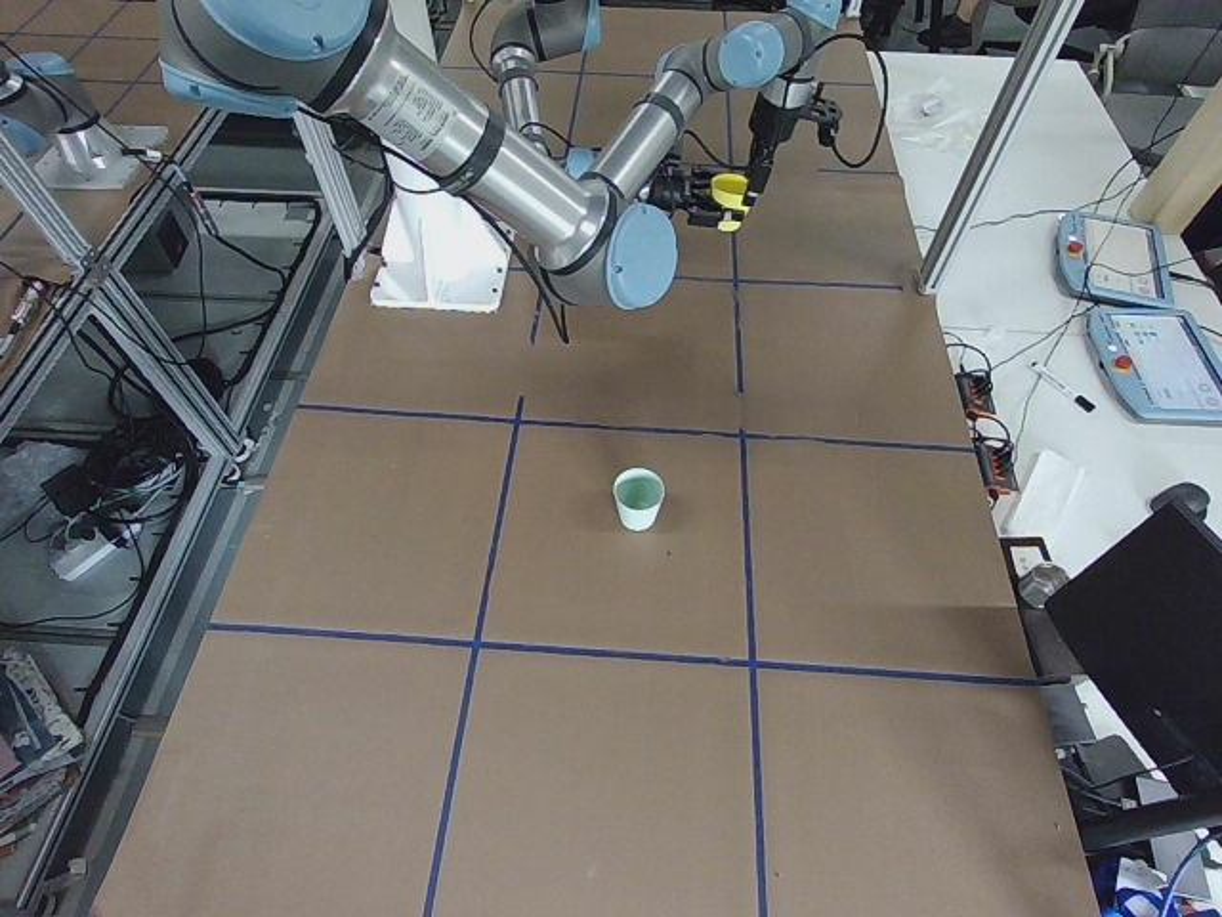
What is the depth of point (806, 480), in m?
1.186
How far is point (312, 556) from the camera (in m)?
1.102
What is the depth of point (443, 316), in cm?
140.2
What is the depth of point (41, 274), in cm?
149.0
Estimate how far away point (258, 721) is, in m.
0.960
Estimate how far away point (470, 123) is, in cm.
66.7
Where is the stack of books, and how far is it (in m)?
(41, 740), 1.524 m
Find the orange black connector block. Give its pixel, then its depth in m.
(993, 444), 1.297 m
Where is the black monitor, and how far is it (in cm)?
(1146, 614), 82.3 cm
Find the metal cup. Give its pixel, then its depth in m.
(1041, 579), 1.096 m
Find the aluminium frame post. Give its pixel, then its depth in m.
(1047, 31), 1.016 m
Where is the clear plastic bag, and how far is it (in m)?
(925, 113), 1.961 m
